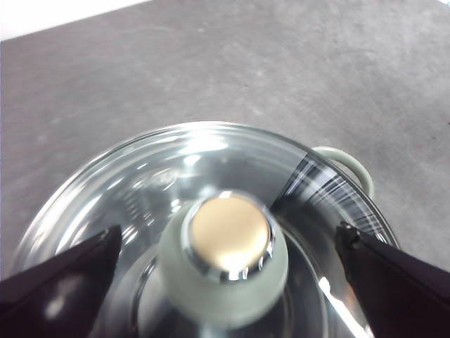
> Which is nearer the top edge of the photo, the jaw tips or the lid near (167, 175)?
The lid near (167, 175).
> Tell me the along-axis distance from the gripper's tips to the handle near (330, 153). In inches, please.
6.3
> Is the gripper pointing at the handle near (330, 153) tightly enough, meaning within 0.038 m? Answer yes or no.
No.
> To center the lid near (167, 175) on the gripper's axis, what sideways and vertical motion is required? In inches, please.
left: 2.0 and down: 1.0
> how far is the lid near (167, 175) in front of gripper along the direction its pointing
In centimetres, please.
12.9
